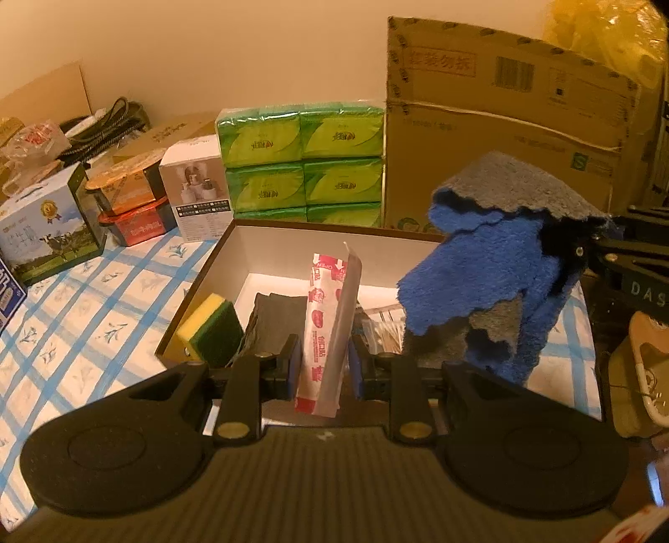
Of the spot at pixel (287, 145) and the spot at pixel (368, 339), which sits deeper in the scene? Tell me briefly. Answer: The spot at pixel (287, 145) is the farther one.
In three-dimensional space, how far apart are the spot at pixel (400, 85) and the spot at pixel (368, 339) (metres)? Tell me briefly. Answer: I'd say 0.352 m.
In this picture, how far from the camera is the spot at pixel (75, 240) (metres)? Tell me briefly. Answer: Roughly 0.536 m from the viewpoint.
